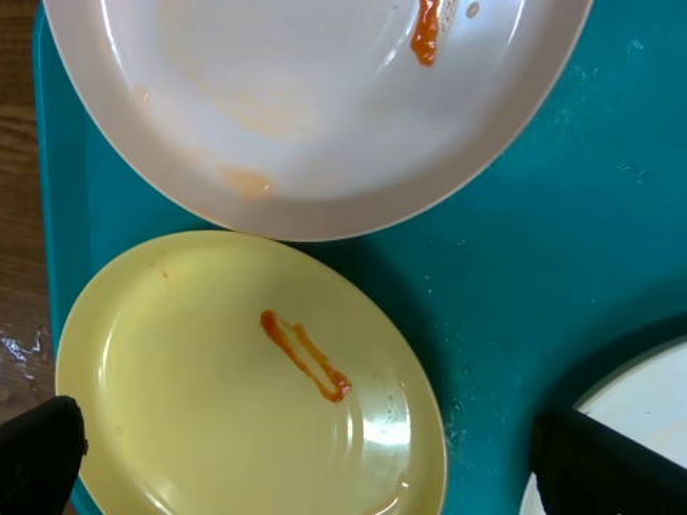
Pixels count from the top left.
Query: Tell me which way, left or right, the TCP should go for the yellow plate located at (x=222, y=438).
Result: left
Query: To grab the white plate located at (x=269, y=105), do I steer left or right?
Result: left
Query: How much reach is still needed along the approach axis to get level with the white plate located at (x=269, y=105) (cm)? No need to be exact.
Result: 12 cm
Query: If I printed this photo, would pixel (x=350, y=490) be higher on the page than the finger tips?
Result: no
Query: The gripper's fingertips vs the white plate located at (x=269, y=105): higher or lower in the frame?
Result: lower
